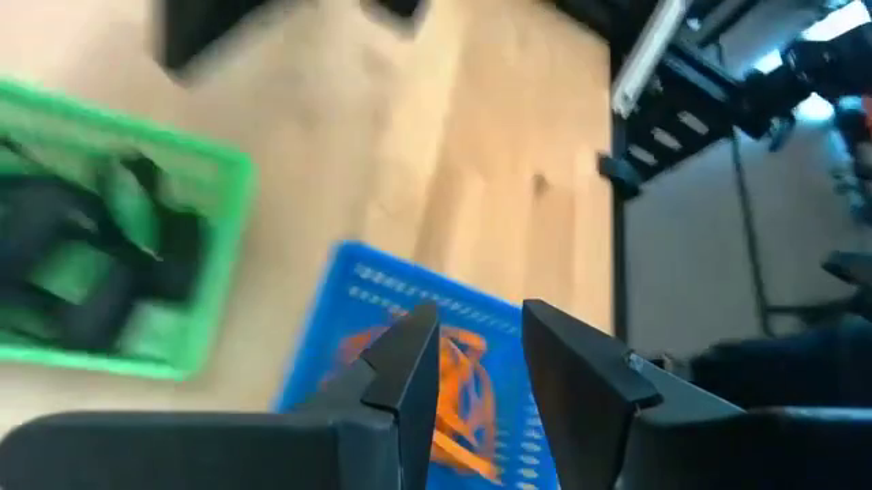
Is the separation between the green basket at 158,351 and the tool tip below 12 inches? yes
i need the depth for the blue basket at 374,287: 10.2 inches
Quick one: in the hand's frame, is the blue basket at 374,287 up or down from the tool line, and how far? 2.1 inches down
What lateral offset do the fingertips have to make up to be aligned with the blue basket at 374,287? 1.9 inches to the left
